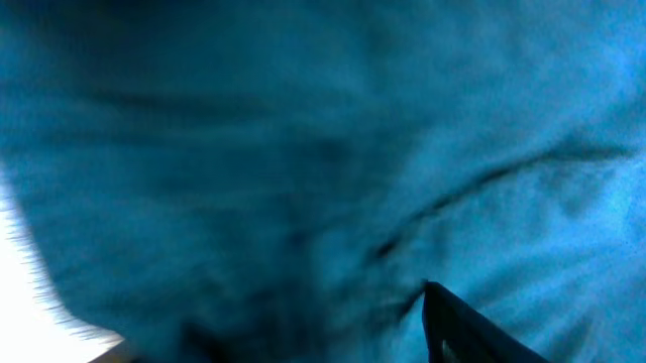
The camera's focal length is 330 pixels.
Is the distance from the camera to point (431,325) smaller than the distance from the camera to point (416,305)? Answer in JSON. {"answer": true}
Point (436,316) is how far from the camera (m)? Answer in JSON. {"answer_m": 0.084}
What's the camera's distance to point (440,333) (m)? Answer in JSON. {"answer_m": 0.081}
